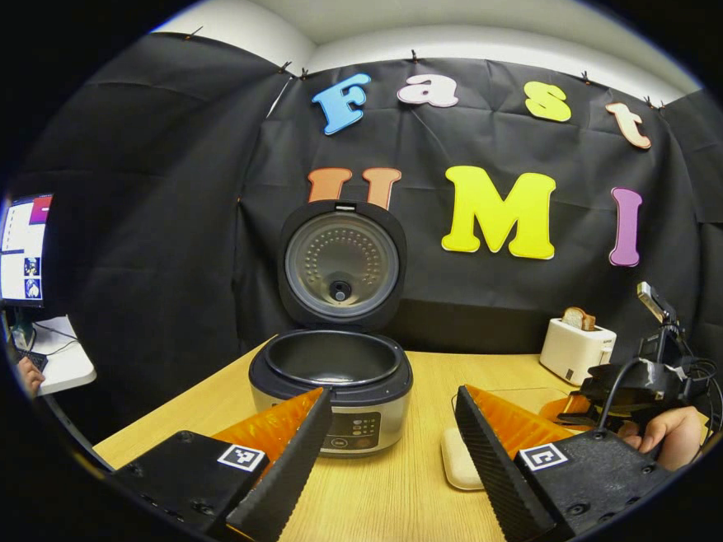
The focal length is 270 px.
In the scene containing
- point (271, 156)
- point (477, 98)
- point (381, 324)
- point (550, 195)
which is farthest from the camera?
point (271, 156)

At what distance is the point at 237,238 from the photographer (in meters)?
0.868

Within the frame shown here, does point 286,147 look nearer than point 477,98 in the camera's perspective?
No

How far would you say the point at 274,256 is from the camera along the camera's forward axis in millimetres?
833

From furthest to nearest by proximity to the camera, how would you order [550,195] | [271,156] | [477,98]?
[271,156], [477,98], [550,195]

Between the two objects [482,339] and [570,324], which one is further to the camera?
[482,339]

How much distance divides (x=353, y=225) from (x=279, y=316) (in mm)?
573

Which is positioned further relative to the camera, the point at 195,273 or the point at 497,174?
the point at 195,273

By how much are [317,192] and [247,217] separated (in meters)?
0.276

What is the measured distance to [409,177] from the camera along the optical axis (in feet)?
2.446

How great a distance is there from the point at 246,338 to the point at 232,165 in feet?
2.360

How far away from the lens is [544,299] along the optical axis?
0.612 m

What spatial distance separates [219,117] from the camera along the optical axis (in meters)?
0.737

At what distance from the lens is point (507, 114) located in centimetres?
61.2

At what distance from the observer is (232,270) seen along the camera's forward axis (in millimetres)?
861

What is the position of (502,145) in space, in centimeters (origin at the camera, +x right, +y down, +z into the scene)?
(40.9, -44.8, 62.8)

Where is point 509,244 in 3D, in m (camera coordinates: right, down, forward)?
(0.405, -0.090, 0.640)

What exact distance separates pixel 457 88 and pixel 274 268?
970 millimetres

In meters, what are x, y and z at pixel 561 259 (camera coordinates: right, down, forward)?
(0.557, -0.044, 0.582)

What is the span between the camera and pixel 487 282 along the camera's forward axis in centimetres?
66.9

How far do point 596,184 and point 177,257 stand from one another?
4.413 feet

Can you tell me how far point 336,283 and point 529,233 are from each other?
0.552m

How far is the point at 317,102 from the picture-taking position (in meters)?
0.885
